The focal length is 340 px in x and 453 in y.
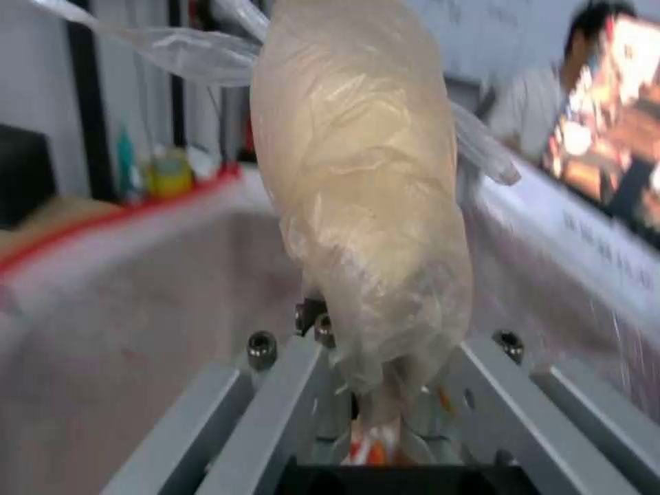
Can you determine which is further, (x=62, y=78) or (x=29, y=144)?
(x=62, y=78)

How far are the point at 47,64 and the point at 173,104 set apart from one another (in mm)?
569

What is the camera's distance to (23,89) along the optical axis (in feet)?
2.304

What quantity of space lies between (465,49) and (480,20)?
0.624 ft

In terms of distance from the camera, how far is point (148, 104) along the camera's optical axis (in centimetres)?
117.2

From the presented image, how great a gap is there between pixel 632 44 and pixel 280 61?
130.3cm

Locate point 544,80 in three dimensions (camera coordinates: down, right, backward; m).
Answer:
(-0.651, 1.120, -1.744)

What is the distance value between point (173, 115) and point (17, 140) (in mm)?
767

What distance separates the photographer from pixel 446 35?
2.739m

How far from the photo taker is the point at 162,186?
38.67 inches

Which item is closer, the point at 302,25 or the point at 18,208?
the point at 302,25

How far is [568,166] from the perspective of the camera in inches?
43.58

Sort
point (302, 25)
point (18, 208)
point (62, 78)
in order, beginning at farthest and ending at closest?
point (62, 78), point (18, 208), point (302, 25)

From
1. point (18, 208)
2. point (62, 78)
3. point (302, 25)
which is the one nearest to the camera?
point (302, 25)

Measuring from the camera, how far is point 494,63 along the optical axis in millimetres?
2867

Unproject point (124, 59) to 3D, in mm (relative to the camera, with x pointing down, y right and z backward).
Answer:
(-417, -613, -991)

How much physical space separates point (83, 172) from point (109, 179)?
5.22 inches

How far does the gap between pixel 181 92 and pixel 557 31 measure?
304.1 cm

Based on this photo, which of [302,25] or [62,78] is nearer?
[302,25]

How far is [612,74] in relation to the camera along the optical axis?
101.6 cm

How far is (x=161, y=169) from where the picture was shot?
98.4 cm

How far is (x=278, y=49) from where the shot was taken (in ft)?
0.408

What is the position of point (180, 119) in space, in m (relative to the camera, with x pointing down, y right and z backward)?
(-0.385, -0.604, -1.349)
